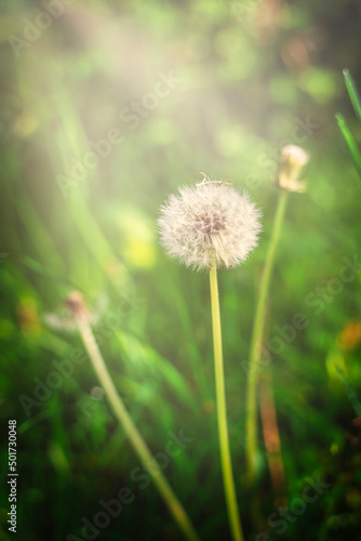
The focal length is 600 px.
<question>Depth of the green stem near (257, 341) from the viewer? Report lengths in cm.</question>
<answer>34.3 centimetres</answer>
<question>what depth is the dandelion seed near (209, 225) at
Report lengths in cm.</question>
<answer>24.5 centimetres</answer>
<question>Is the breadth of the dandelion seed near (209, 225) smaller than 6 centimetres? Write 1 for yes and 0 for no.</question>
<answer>1</answer>
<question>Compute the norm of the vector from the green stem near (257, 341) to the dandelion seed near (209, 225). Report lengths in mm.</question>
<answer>119 millimetres</answer>
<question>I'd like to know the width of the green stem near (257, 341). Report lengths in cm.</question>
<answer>0.5 centimetres</answer>
